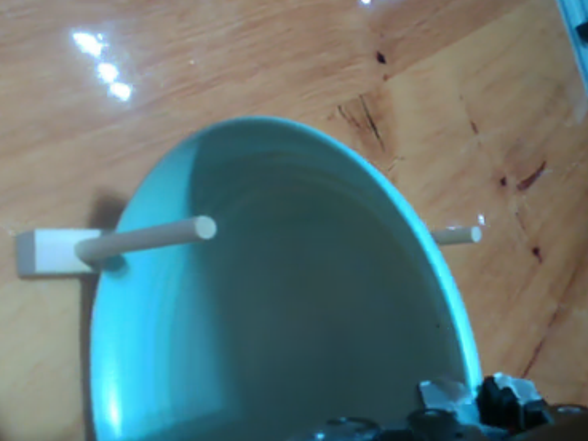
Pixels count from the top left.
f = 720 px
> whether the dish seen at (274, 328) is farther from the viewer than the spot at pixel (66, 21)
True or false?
false
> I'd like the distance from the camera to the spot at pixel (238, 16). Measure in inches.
17.2 inches
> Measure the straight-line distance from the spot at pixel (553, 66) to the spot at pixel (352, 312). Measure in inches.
23.2 inches
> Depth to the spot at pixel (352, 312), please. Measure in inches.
9.6 inches
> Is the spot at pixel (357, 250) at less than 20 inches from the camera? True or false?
true
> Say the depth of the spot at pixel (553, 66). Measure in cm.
74.2 centimeters
